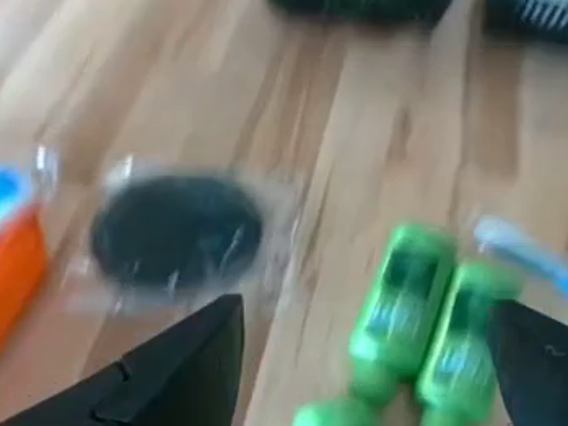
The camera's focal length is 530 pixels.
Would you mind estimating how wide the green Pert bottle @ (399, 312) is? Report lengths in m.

0.038 meters

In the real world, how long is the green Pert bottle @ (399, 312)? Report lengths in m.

0.101 meters

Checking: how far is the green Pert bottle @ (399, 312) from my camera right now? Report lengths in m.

0.273 meters

